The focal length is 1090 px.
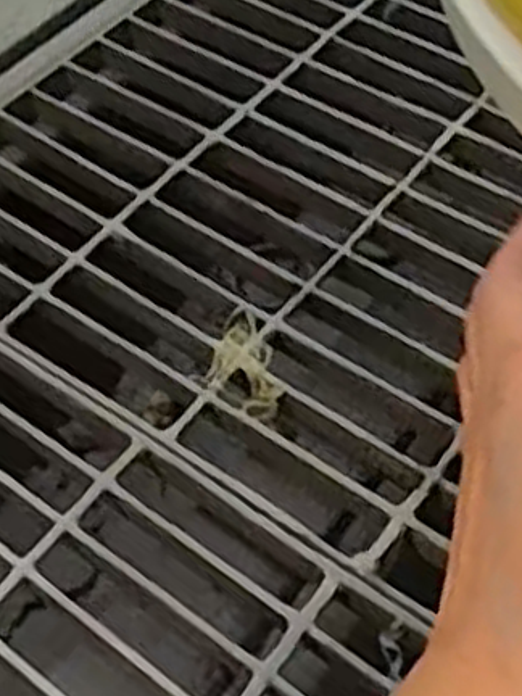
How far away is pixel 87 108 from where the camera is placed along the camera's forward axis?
2.989 feet

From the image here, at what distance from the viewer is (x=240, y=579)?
683mm

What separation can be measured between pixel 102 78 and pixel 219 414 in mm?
369

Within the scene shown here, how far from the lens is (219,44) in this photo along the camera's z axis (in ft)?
3.38

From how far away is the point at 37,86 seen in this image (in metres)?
0.89

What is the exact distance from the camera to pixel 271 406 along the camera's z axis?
0.72 metres

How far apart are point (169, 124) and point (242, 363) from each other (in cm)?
34.3

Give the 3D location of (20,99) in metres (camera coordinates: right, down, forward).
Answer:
(-0.194, -0.201, 0.874)

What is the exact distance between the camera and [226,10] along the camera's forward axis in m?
1.02

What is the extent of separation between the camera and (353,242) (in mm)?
790

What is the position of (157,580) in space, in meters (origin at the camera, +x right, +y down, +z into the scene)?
(-0.064, 0.143, 0.695)

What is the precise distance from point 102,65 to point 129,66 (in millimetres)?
28

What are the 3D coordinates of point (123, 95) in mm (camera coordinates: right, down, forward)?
(-121, -222, 952)

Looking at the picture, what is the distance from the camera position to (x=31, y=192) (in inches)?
34.02

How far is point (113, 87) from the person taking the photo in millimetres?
944
